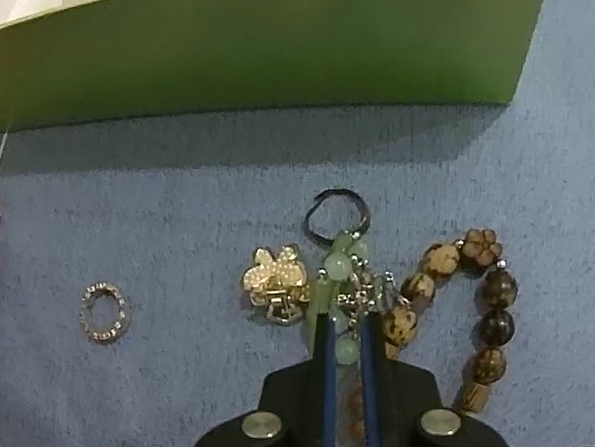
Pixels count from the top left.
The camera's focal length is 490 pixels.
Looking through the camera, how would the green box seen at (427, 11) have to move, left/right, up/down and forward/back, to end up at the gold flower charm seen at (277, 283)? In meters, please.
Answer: 0.043 to the left, 0.076 down and 0.025 forward
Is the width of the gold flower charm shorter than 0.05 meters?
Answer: yep
